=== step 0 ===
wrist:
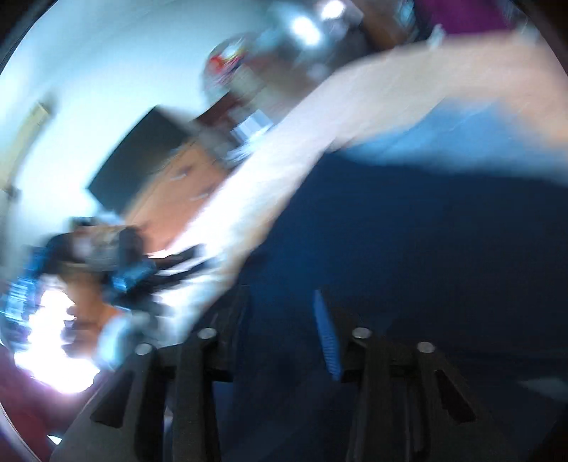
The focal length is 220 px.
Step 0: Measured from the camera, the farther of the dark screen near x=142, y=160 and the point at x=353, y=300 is the dark screen near x=142, y=160.
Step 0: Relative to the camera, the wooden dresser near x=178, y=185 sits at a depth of 123.1 cm.
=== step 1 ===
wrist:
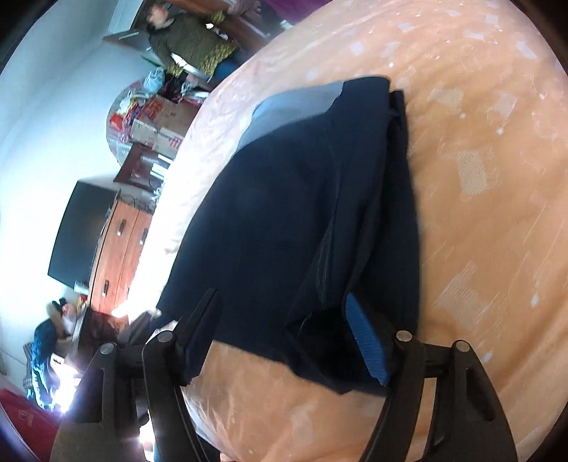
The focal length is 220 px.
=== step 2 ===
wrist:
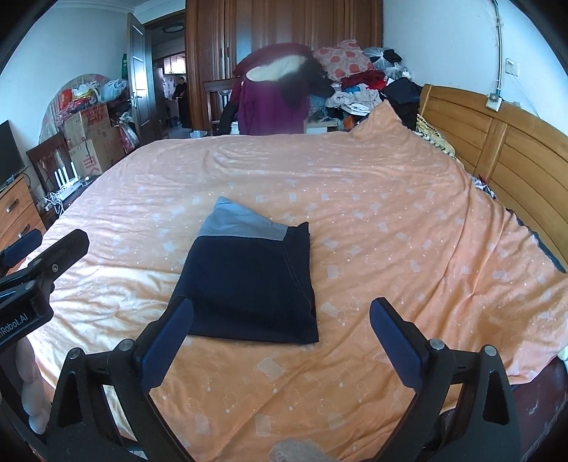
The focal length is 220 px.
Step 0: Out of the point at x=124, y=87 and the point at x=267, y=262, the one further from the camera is the point at x=124, y=87.
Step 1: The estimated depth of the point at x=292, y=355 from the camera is 12.7 cm.
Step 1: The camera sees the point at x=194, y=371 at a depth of 6.2 cm.
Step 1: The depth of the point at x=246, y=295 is 16.7 cm.
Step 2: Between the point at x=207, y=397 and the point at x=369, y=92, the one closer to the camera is the point at x=207, y=397.
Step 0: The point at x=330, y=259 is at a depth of 21.3 cm.
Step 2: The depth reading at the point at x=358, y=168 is 78.8 cm.
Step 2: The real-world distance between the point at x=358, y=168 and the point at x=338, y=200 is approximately 25.2 cm.
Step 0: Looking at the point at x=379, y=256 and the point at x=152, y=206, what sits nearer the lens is the point at x=379, y=256.
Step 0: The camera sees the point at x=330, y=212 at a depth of 26.0 cm.
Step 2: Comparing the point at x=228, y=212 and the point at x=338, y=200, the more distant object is the point at x=338, y=200.
